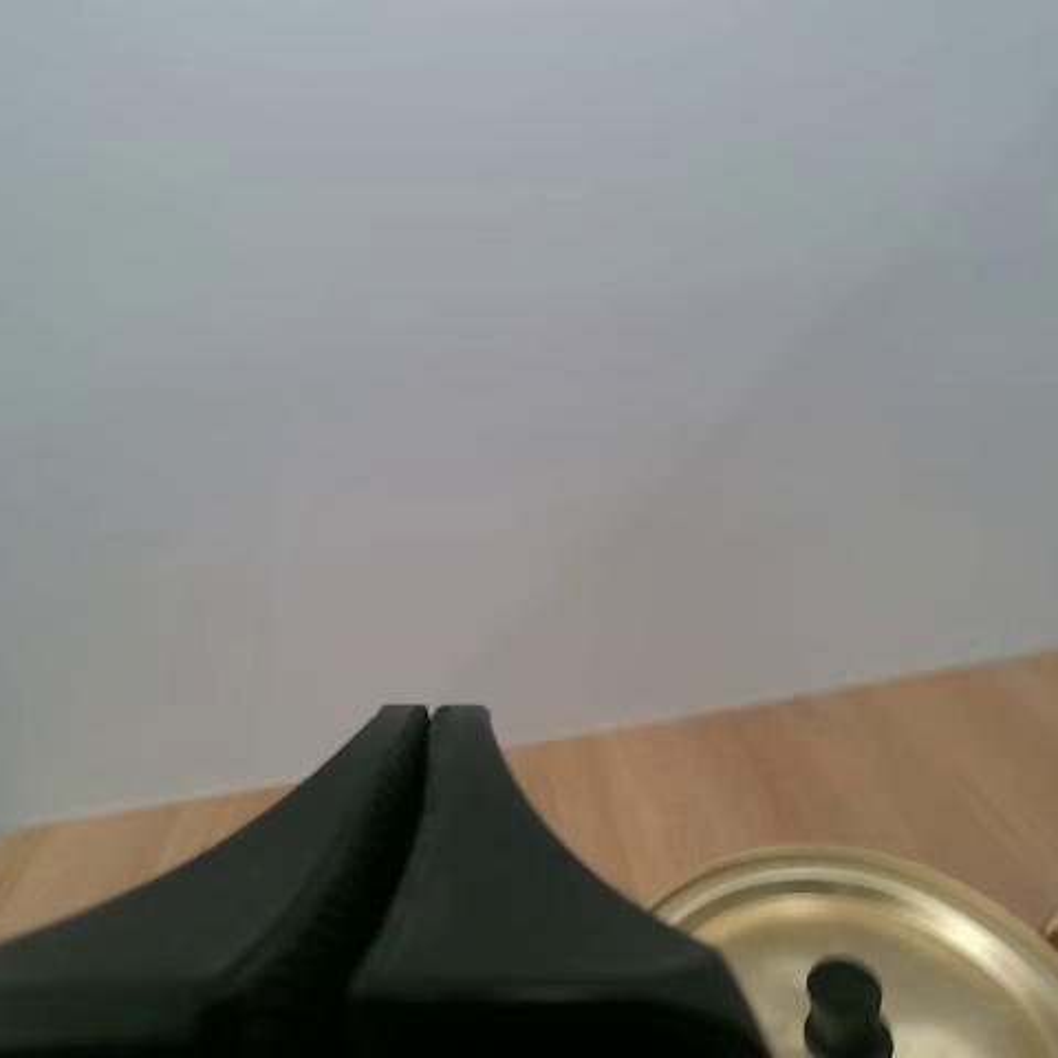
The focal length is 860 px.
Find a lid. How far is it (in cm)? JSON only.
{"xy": [975, 986], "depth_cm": 29.8}
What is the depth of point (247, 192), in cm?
42.5
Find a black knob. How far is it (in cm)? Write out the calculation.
Pixel: (847, 1026)
Opposite edges: (812, 1007), (880, 1007)
Size in the image = 880 - 812 = 68 px
True size ≈ 2.0 cm
Depth = focal length * true size / size in the image = 860 * 2.0 / 68 = 25.3 cm
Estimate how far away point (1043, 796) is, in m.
0.461
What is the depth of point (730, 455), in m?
0.508
